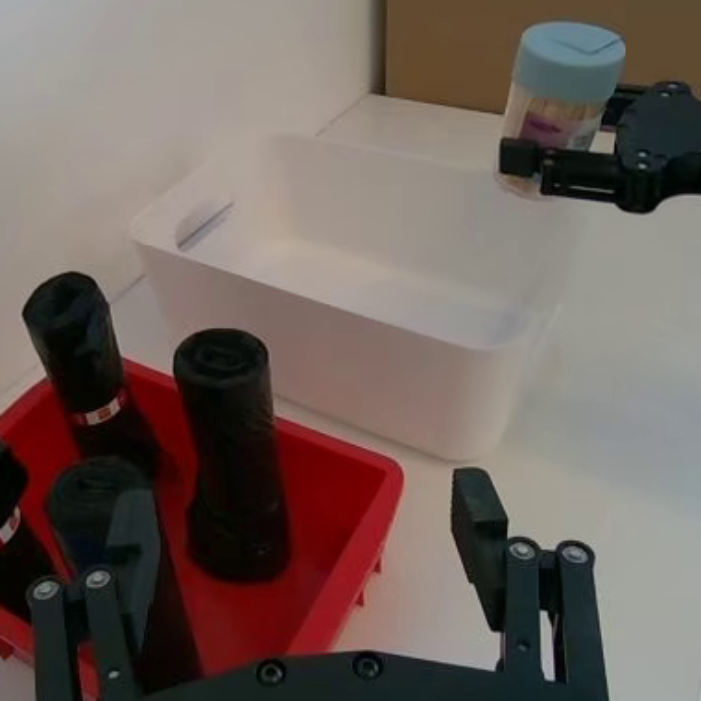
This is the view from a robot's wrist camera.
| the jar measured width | 5 cm |
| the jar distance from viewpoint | 35 cm |
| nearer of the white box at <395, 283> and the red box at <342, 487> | the red box |
